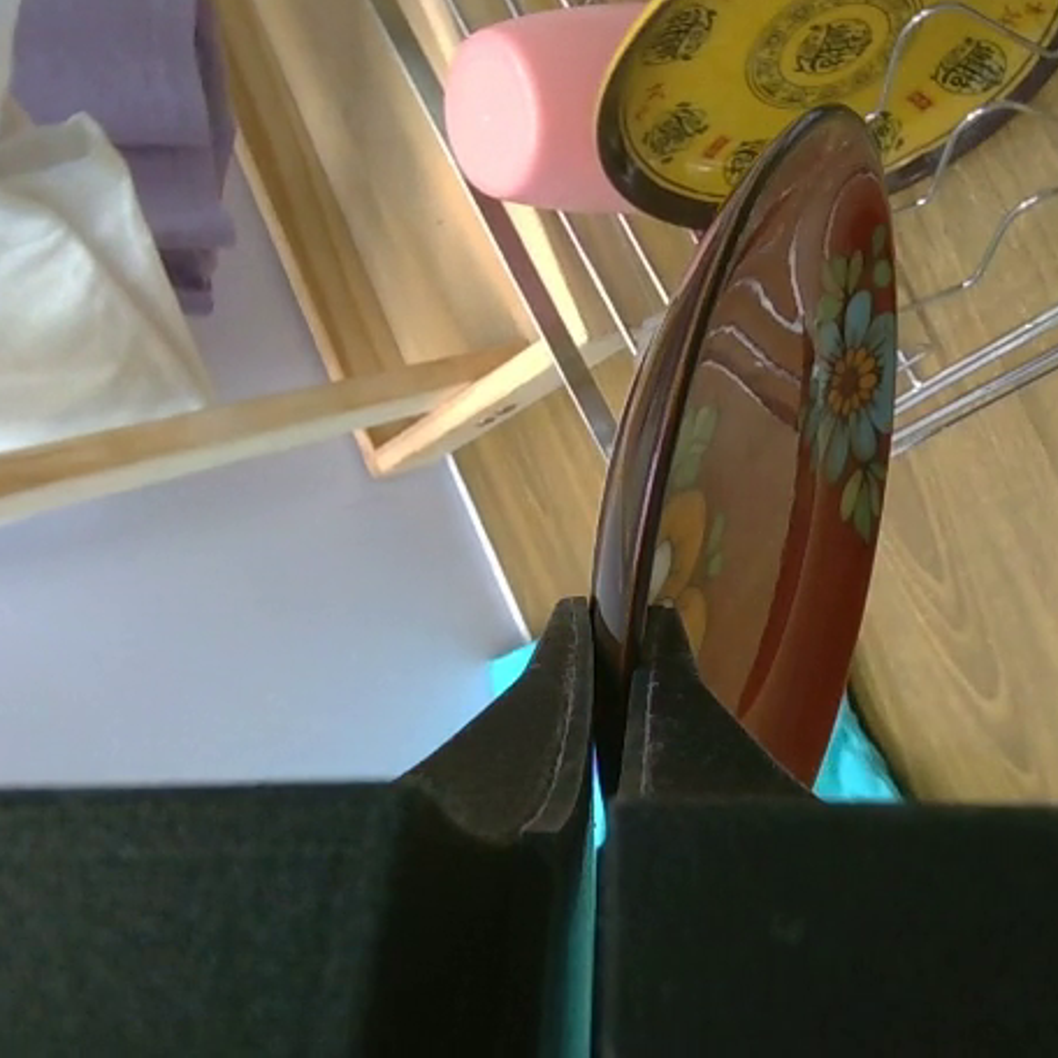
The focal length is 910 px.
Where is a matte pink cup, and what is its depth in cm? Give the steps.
Position in the image: (525, 84)
Edge pixels: (537, 205), (546, 13)
Span in pixels = √((546 - 537)² + (205 - 13)²) = 192 px
Real span ≈ 6.1 cm
Depth = focal length · real span / span in pixels = 910 · 6.1 / 192 = 28.9 cm
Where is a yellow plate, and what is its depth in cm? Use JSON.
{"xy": [762, 35], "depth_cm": 26.7}
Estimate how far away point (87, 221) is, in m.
0.36
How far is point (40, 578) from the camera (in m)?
0.46
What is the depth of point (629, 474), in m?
0.12
